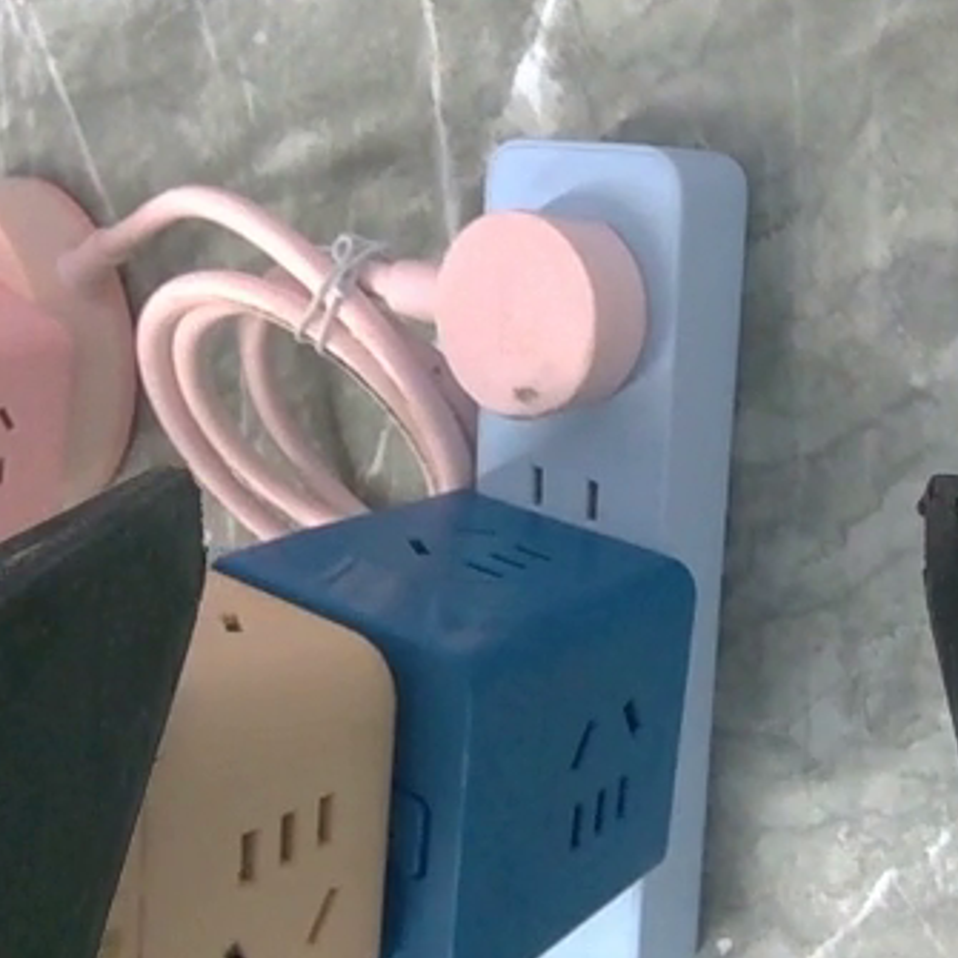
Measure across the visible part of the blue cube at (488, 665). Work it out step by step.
Physical size ≈ 7.5 cm
Endpoints: (428, 502), (582, 918)
Size in the image = √((582 - 428)² + (918 - 502)²) = 444 px
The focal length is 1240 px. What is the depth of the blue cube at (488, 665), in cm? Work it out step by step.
Distance from the camera = focal length · physical size / size in the image = 1240 · 7.5 / 444 = 20.9 cm
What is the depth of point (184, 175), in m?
0.329
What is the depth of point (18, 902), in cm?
10.3
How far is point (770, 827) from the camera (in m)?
0.247
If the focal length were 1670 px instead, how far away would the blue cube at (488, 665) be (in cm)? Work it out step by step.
Distance from the camera = focal length · physical size / size in the image = 1670 · 7.5 / 444 = 28.2 cm
